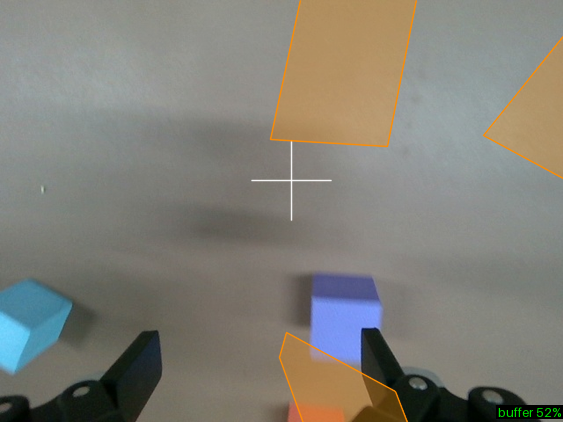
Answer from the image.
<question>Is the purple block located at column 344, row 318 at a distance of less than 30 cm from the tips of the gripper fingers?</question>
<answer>yes</answer>
